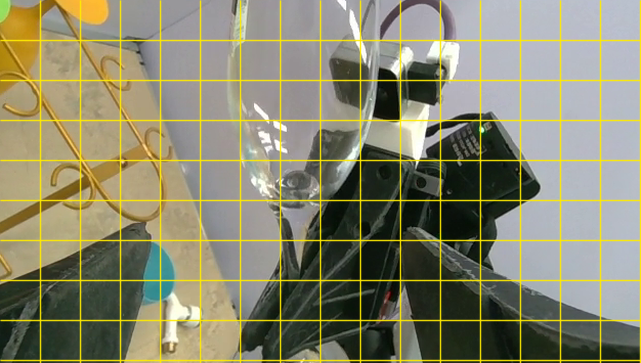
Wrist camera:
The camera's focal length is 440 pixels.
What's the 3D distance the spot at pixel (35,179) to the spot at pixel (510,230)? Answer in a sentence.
They're about 0.798 m apart.
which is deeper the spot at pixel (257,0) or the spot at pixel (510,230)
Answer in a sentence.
The spot at pixel (510,230) is further.
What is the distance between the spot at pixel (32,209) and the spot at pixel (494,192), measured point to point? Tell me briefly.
~0.386 m
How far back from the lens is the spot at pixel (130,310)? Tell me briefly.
Roughly 0.127 m from the viewpoint.
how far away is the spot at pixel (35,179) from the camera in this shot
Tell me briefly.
0.638 m.
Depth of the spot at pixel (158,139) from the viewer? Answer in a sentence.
The depth is 0.945 m.
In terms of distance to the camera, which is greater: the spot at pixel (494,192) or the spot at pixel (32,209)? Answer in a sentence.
It would be the spot at pixel (32,209).
